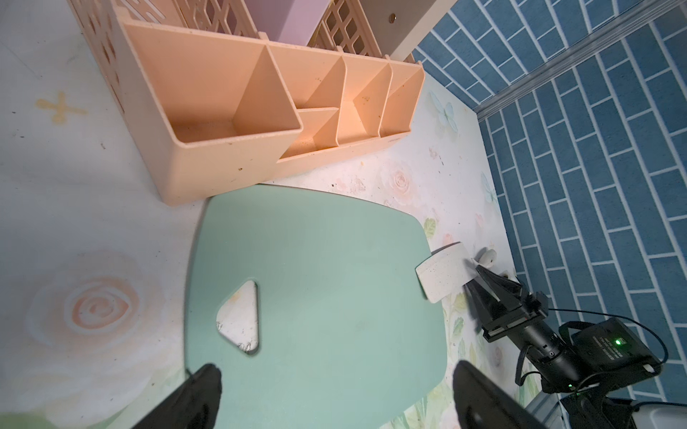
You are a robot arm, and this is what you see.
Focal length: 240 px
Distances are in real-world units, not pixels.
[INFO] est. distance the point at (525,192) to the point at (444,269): 0.448 metres
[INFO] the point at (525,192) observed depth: 0.665 metres
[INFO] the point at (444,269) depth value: 0.413 metres
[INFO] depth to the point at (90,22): 0.163 metres
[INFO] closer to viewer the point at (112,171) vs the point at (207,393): The point at (207,393)
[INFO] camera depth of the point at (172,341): 0.177 metres
